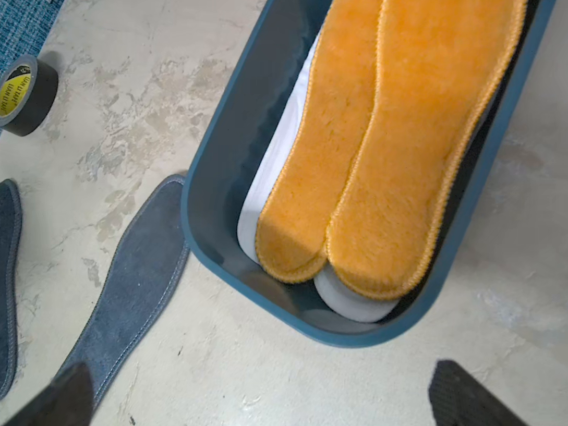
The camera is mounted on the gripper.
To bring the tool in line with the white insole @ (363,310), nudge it right.
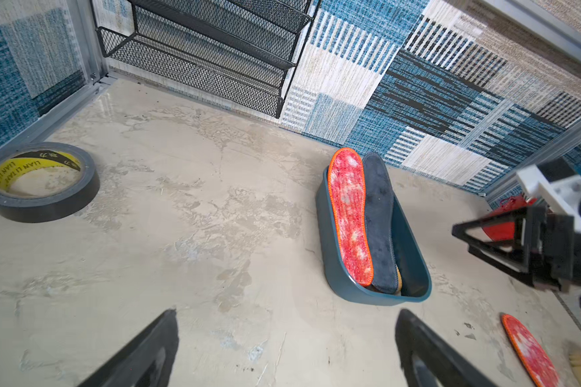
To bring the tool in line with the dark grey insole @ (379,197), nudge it right.
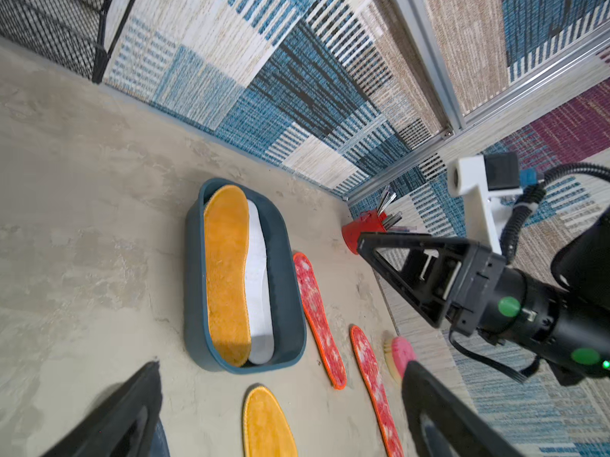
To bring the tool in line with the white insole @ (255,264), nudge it left.
